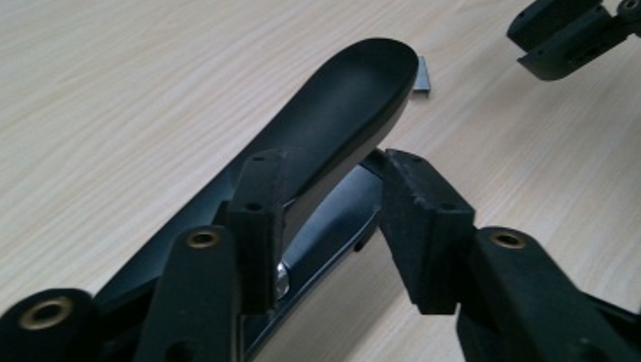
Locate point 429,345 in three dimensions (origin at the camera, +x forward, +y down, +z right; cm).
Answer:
(18.2, 7.9, 5.2)

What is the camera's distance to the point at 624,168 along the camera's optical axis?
0.24m

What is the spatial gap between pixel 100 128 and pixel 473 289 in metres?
0.26

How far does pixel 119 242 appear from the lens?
21.1 centimetres

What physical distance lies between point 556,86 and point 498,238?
254 mm

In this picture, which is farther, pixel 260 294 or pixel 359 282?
pixel 359 282

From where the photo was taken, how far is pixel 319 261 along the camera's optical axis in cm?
19.6

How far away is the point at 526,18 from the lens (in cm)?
21.6

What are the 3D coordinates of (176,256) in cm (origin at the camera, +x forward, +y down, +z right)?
(6.8, 1.4, -2.6)

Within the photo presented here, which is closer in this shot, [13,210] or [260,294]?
[260,294]

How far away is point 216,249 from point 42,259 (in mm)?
193

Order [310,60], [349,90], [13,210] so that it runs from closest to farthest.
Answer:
1. [349,90]
2. [13,210]
3. [310,60]

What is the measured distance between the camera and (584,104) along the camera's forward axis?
0.880 feet

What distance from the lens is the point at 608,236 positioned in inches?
8.40

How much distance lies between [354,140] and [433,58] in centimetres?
19.4

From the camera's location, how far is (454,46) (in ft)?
0.99

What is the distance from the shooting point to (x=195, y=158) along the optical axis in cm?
24.2

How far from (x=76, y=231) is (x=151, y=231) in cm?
4.5

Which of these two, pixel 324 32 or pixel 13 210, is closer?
pixel 13 210

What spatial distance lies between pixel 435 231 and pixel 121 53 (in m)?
0.31

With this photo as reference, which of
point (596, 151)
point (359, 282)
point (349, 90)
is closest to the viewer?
point (349, 90)

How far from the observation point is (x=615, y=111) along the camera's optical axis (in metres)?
0.26

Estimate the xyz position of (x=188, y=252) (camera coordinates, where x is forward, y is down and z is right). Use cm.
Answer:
(6.9, 1.3, -2.4)
